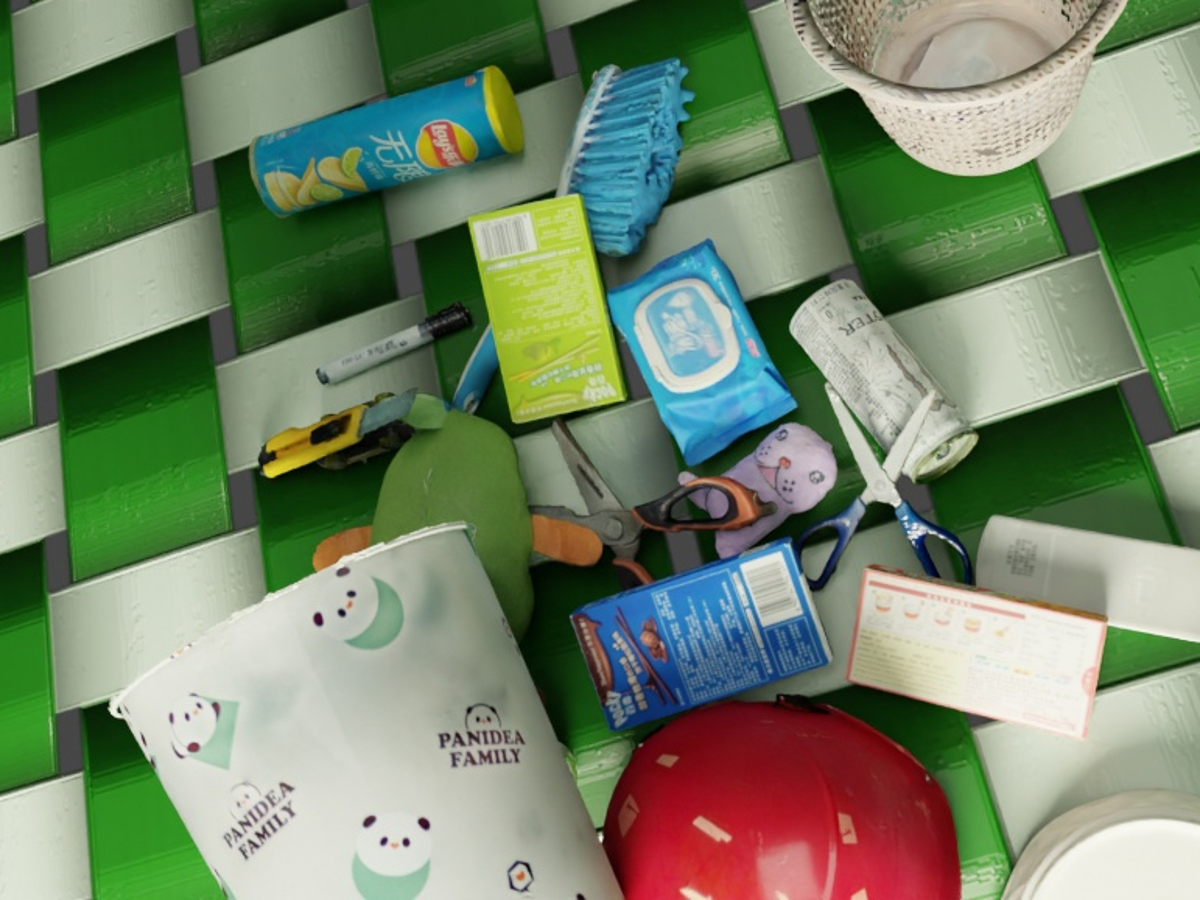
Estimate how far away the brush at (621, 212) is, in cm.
109.4
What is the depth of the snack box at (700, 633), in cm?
94.6
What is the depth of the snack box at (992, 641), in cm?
91.9
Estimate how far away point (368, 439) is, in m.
1.073
